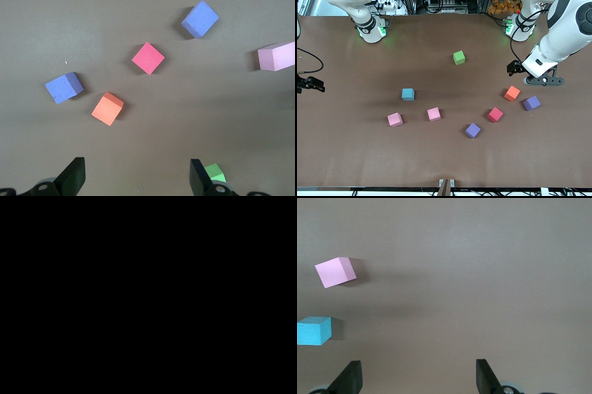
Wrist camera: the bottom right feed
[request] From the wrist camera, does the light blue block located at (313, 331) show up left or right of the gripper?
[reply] Left.
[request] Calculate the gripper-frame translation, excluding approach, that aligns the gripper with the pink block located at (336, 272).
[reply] 21.6 centimeters left, 7.0 centimeters up.
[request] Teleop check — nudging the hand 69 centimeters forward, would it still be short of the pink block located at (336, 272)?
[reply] No.
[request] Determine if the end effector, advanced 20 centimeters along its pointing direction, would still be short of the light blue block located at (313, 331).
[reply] Yes.
